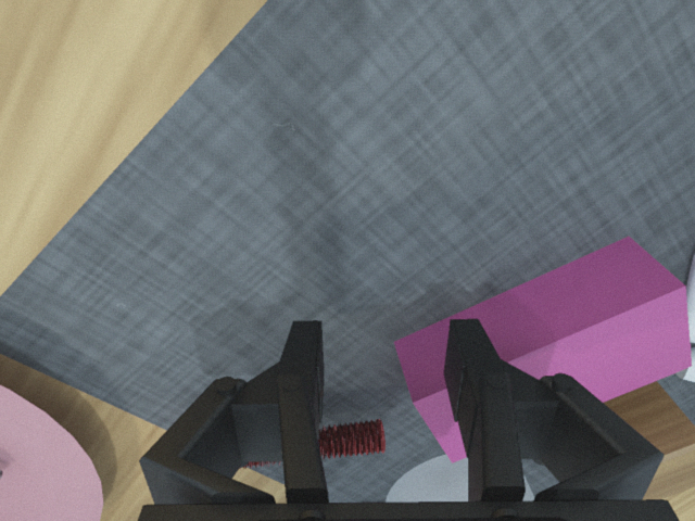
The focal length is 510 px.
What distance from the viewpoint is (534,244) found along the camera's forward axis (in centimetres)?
15.9

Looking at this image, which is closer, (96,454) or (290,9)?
(290,9)

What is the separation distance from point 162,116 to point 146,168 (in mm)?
15

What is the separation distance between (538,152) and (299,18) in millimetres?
74

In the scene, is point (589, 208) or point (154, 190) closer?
point (154, 190)

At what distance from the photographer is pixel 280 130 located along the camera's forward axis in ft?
0.416

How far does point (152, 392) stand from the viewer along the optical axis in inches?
6.76

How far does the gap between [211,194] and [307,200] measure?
2.6 cm

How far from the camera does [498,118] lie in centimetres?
13.3

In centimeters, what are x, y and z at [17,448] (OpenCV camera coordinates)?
(-10.9, 6.2, 16.7)

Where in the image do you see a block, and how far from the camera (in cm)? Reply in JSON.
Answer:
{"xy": [568, 329], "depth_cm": 14.7}

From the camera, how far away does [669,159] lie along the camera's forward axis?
0.148 metres

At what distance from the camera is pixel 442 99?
5.04 inches

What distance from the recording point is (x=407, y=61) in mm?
122

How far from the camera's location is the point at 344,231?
0.480 ft

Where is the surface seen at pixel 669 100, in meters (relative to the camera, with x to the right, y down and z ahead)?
(0.088, -0.044, 0.137)

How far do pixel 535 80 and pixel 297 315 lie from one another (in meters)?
0.096

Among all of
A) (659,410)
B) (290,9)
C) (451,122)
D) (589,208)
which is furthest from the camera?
(659,410)
